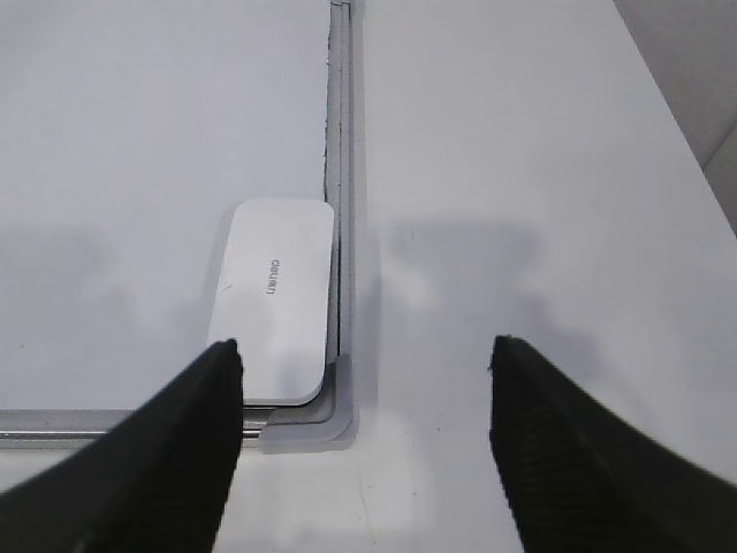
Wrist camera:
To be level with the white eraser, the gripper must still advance 16.3 centimetres.
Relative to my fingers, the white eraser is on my left.
